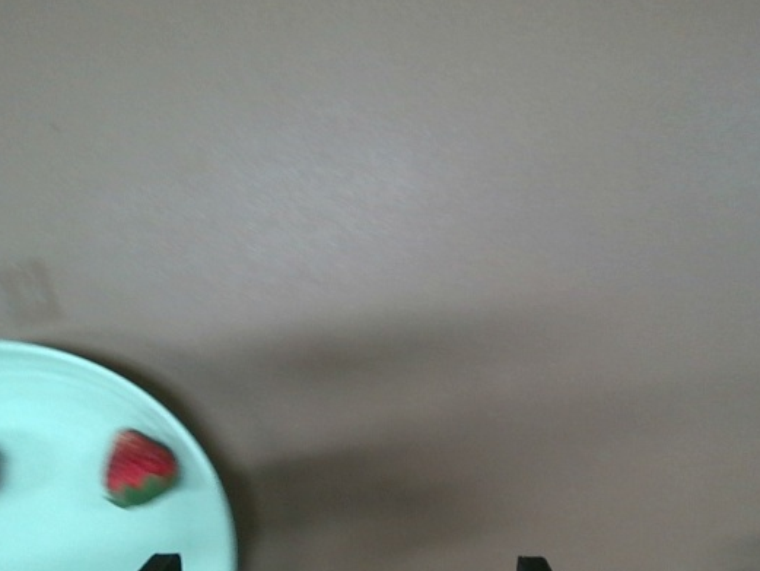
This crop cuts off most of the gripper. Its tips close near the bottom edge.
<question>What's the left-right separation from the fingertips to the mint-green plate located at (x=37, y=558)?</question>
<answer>Roughly 6.3in to the left.</answer>
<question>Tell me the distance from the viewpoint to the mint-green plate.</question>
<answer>About 10.7in from the camera.</answer>
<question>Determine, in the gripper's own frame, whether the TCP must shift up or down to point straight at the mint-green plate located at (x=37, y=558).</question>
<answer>The gripper should go down.</answer>
